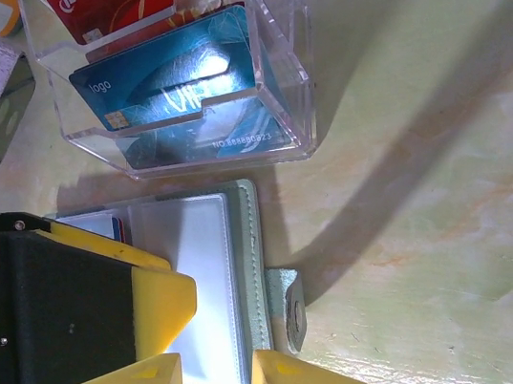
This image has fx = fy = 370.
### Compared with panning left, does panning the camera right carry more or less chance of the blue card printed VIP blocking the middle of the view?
Less.

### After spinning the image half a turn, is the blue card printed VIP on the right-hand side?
Yes.

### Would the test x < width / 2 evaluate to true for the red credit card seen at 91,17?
Yes.

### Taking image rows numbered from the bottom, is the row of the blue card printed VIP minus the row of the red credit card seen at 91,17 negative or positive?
Negative.

